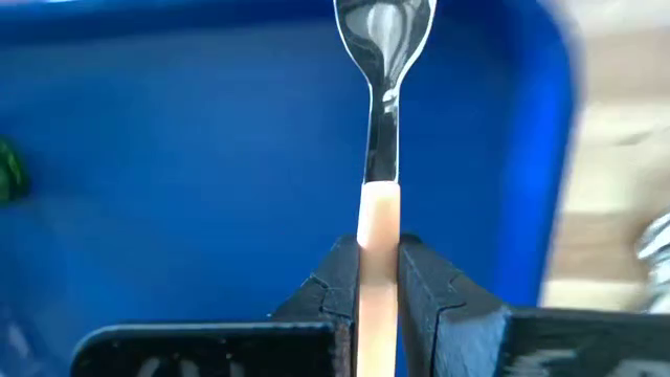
Would you say the point at (7, 142) lies more than 40 cm from where the camera is? No.
I'd like to know which is nearer the camera: the point at (118, 110) or the point at (311, 18). point at (311, 18)
closer one? the point at (93, 199) / the point at (537, 16) point at (537, 16)
Tell me the distance from the camera to the point at (328, 203). Give it in centimeters. Roughly is fine. 21
What's the camera's distance to the point at (510, 250)? Give it in centimeters. Roughly is fine. 19
Judging from the image, how far is the point at (93, 199) from the point at (311, 18)? Give it in centimeters. Roughly is fine. 21
